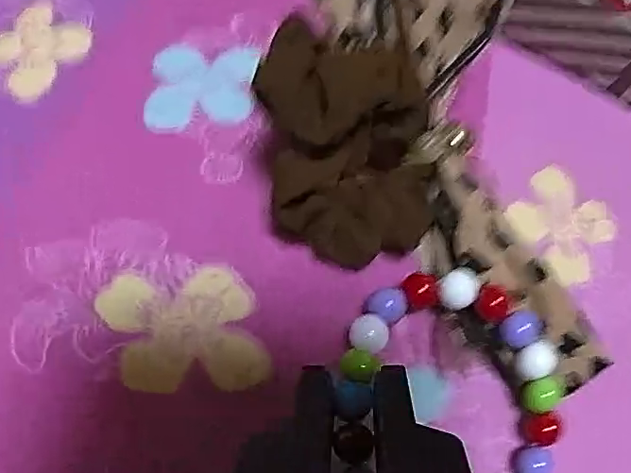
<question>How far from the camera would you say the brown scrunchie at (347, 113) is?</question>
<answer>Approx. 12.9 cm.</answer>
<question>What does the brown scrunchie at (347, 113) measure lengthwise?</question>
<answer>Approx. 5.5 cm.</answer>
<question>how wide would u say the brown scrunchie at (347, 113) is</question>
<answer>Approx. 3.9 cm.</answer>
